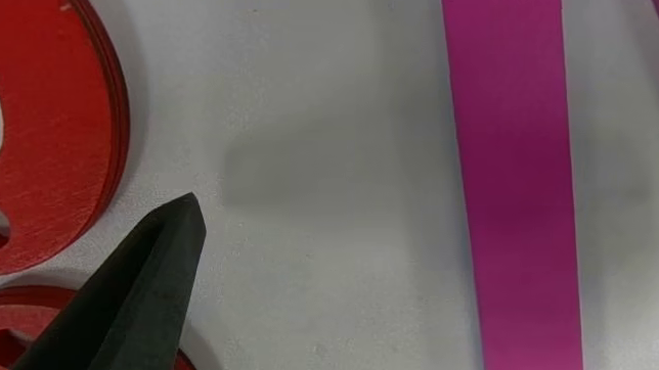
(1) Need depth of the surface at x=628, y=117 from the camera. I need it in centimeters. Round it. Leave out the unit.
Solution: 12
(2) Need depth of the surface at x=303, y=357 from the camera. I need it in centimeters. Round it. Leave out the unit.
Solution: 15
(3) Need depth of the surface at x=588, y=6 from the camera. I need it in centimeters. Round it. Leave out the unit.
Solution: 12
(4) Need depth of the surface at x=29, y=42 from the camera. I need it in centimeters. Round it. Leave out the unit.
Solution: 13
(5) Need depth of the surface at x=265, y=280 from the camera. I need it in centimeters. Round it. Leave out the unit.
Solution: 14
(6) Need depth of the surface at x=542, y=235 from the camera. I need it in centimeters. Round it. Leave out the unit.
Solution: 12
